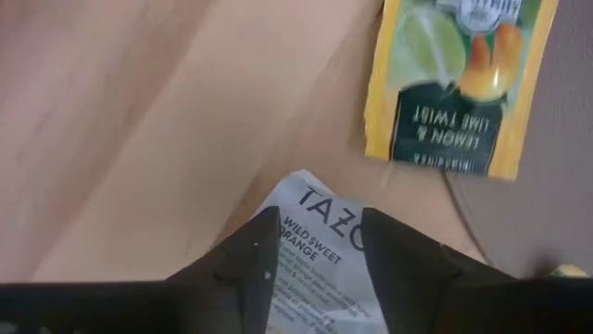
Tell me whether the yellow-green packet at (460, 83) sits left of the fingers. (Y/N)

N.

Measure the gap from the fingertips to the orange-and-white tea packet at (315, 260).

My estimate: 1.5cm.

